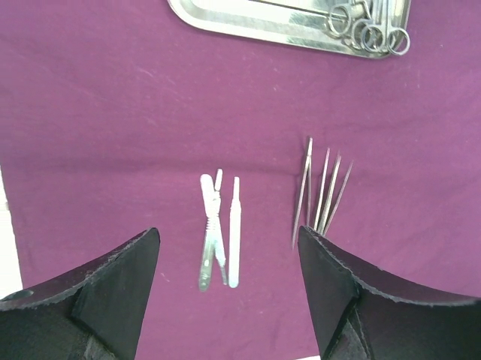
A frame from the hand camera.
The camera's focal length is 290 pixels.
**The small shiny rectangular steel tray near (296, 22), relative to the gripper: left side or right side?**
right

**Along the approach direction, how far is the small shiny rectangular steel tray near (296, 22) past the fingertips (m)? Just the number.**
0.231

